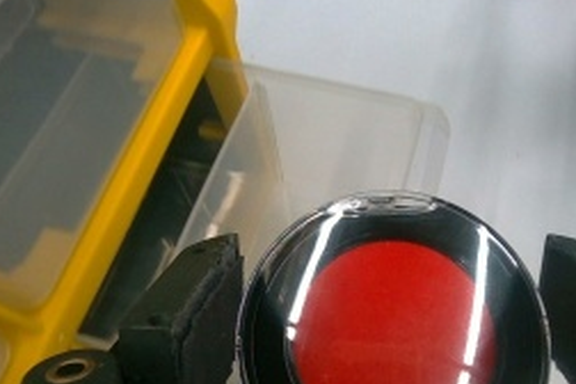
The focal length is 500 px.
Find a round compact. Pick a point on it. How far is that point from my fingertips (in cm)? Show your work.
Where the fingertips would meet: at (389, 270), depth: about 11.4 cm
Round compact: at (394, 346), depth: about 8.1 cm
Ahead = object depth - fingertip depth = 8.1 - 11.4 = -3.3 cm
Right of the fingertips: about -0.2 cm
Down from the fingertips: about 1.0 cm
Distance = sqrt(ahead^2 + right^2 + down^2) = sqrt((-3.3)^2 + (-0.2)^2 + 1.0^2) = 3.5 cm
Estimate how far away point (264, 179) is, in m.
0.238
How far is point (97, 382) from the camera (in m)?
0.060
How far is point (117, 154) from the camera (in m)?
0.161
